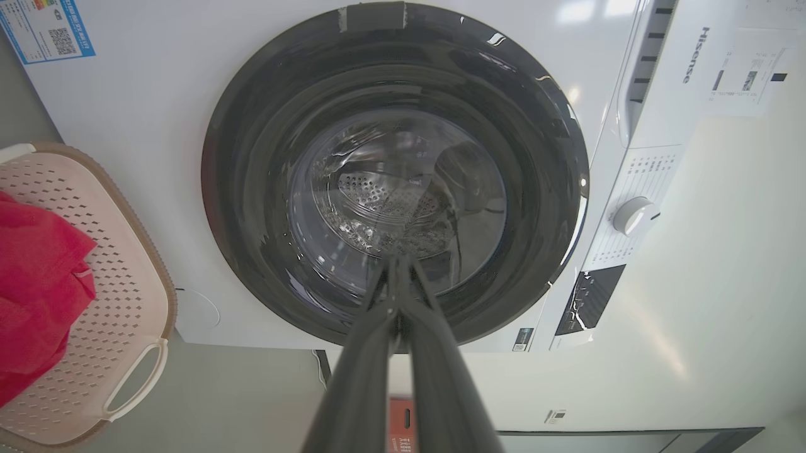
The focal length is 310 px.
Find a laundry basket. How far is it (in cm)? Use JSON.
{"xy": [130, 304], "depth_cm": 44.9}
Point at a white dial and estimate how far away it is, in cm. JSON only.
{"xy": [636, 214], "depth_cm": 43.3}
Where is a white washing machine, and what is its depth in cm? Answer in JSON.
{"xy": [317, 134], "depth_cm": 39.5}
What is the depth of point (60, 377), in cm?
37.7
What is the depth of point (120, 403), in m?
0.371
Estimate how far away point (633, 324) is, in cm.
64.3
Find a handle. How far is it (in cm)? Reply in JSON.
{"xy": [110, 416], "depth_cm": 35.2}
